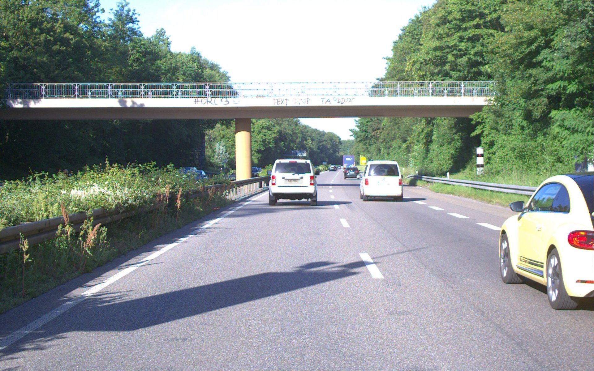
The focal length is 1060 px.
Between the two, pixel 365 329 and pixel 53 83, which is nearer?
pixel 365 329

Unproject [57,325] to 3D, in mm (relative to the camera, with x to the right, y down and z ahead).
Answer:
(-2257, 1359, 10062)

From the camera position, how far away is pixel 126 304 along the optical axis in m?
11.4

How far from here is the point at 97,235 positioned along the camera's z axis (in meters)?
16.2

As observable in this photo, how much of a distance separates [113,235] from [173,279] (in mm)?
2710

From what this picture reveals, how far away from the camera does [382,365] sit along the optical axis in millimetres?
8183

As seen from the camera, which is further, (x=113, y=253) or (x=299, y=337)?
(x=113, y=253)

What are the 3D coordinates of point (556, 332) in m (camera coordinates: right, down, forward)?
(2.41, 1.38, 9.77)

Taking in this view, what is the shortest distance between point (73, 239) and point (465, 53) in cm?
6534

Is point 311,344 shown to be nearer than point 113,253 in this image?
Yes

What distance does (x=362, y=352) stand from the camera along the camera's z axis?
8566mm

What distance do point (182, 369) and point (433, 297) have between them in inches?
196

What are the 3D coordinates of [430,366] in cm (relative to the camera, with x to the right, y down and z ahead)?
(102, 139, 801)

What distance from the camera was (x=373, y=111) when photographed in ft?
235

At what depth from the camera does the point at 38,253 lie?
13.3 m

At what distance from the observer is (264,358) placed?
327 inches

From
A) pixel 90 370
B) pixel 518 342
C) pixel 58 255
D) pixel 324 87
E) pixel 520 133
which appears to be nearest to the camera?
pixel 90 370

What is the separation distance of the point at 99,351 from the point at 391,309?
12.0 ft

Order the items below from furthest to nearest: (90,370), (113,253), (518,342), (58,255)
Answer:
1. (113,253)
2. (58,255)
3. (518,342)
4. (90,370)

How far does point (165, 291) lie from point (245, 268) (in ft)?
9.77

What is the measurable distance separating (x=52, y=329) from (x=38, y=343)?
2.46 feet

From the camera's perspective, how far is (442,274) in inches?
583

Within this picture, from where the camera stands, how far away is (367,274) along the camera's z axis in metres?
14.7
